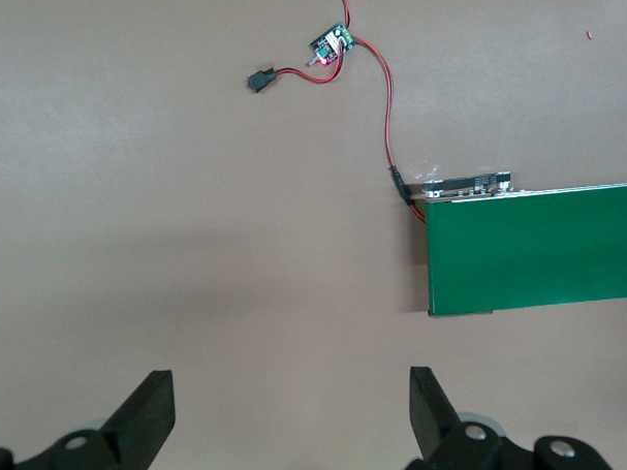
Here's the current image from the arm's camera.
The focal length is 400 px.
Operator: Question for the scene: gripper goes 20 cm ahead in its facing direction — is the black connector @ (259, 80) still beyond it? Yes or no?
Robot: yes
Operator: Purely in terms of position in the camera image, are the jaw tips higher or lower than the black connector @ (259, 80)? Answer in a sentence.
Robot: The jaw tips are lower in the camera image.
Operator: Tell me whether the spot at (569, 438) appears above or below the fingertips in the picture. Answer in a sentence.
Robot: The spot at (569, 438) appears below the fingertips in the picture.
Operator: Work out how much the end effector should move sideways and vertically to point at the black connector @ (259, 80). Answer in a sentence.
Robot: Getting the TCP in line with the black connector @ (259, 80) takes 6.8 cm left and 22.1 cm up.
